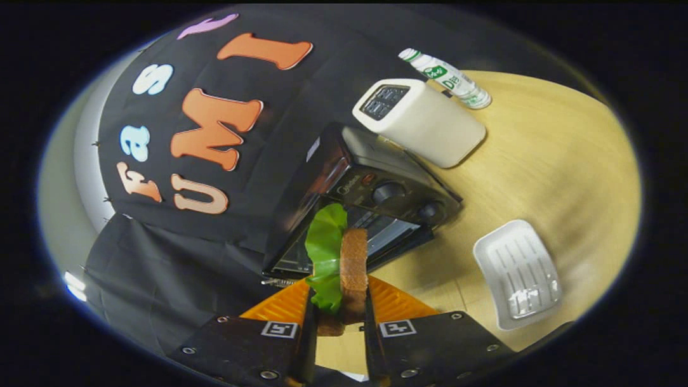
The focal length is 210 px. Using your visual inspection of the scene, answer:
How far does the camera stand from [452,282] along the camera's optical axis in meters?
0.228

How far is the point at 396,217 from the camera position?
25.6cm

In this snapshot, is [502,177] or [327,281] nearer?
[327,281]

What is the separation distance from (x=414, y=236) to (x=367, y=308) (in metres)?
0.226

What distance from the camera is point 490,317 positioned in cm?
15.0

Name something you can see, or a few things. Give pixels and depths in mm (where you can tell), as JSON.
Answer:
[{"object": "wooden table", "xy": [562, 160]}, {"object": "white ridged tray", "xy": [518, 274]}, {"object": "white slot toaster", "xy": [419, 122], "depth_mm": 256}]

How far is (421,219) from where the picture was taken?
0.260 m

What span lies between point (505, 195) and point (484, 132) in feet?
0.431

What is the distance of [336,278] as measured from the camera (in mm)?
110

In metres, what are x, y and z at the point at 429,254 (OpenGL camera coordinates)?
(0.133, -0.106, -0.291)

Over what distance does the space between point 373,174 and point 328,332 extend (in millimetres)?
165

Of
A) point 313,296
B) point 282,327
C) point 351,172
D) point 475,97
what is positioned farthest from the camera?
point 475,97

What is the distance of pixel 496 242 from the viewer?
6.87 inches

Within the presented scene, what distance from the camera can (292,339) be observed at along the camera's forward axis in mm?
57

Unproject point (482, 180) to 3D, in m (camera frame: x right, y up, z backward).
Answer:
(0.207, 0.026, -0.264)

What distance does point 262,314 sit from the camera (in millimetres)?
80

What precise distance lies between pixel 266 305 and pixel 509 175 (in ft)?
1.046

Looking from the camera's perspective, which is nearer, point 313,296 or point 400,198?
point 313,296
